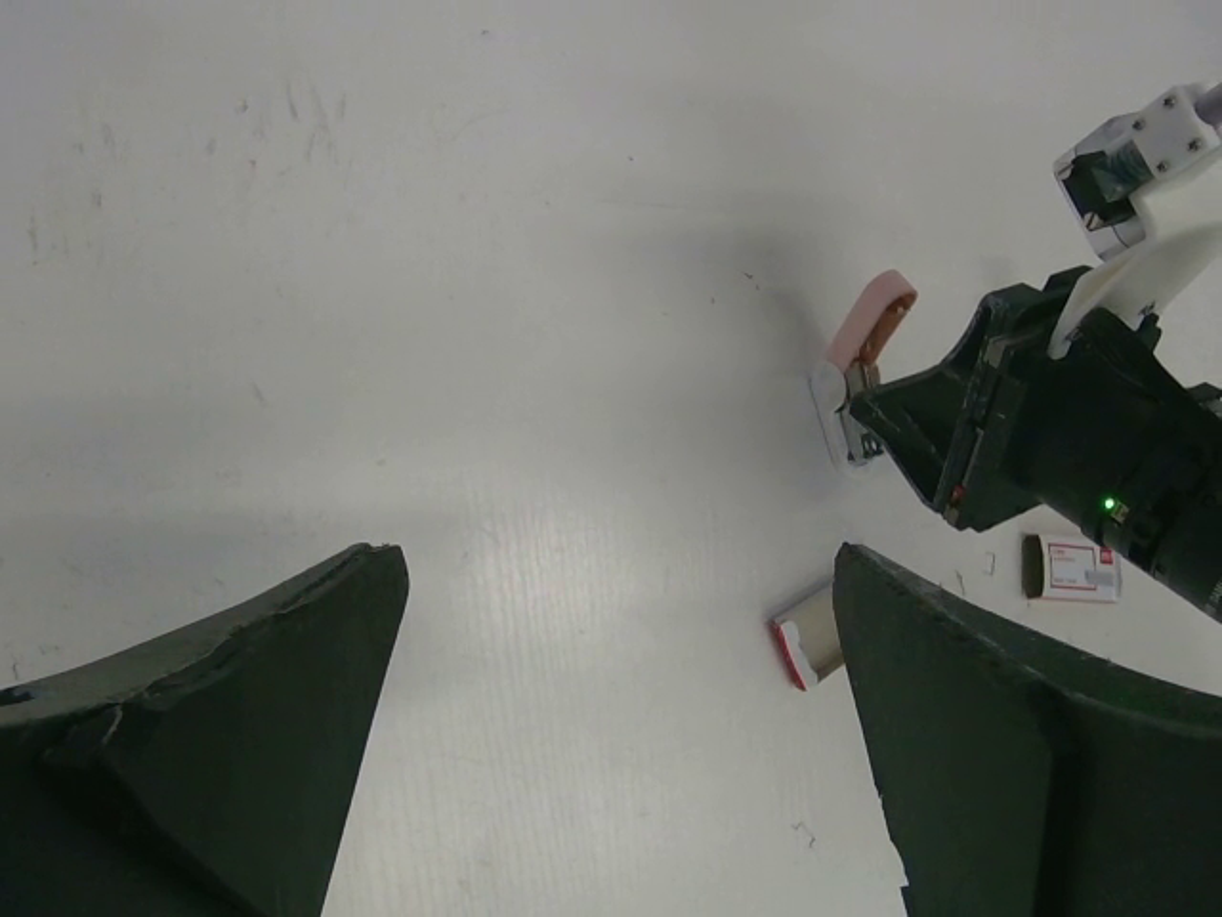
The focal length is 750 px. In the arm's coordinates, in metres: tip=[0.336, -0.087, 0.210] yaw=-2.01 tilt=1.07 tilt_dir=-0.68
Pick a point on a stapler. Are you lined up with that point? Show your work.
Stapler: pixel (877, 318)
Going straight down, the gripper lands at: (442, 565)
Error right in the picture ≈ 0.189 m
Error up in the picture ≈ 0.118 m
Picture right, in the arm's axes = (cos(yaw), sin(yaw)) = (cos(-2.01), sin(-2.01)) = (-0.425, -0.905)
Picture up, in the arm's axes = (-sin(yaw), cos(yaw)) = (0.905, -0.425)
Move = error right × picture right + error up × picture up = 0.189 × (-0.425, -0.905) + 0.118 × (0.905, -0.425) = (0.026, -0.221) m
Target = tip + move = (0.336, -0.087) + (0.026, -0.221) = (0.362, -0.308) m
Length of the move = √(0.026² + (-0.221)²) = 0.223 m
Lined up (within 0.02 m)? 0.223 ≥ 0.02, so no
